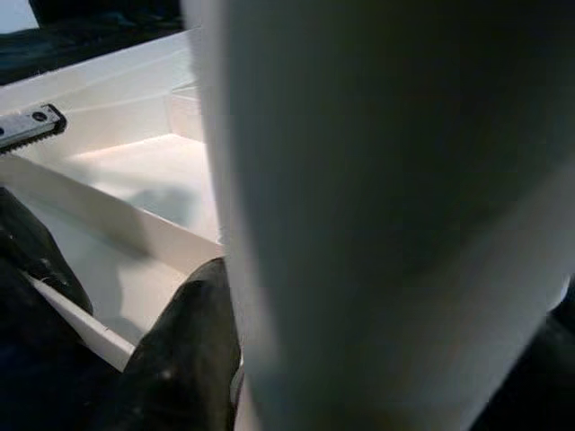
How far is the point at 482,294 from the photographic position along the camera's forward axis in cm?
8.1

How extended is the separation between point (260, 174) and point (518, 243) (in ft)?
0.219

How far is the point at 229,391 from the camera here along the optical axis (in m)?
0.072

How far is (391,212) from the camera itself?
0.072 m

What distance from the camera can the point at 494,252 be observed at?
84 millimetres

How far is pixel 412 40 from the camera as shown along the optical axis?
0.204 ft

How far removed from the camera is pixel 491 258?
0.084m

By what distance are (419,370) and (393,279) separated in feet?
0.067

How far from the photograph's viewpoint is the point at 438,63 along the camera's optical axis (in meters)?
0.064

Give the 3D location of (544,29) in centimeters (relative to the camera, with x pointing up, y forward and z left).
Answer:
(3.4, 6.8, -4.8)

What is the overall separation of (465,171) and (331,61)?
0.116 ft

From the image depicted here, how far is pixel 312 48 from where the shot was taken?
6.7 centimetres

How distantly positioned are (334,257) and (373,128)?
28mm

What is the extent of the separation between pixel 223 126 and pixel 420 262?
62 mm

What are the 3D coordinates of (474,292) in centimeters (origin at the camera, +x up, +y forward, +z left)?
(-1.8, 8.0, -4.1)

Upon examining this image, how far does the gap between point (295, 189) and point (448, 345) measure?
0.047 meters

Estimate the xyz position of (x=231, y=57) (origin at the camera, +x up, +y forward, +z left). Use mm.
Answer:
(36, 86, 14)

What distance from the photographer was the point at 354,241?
0.076 m
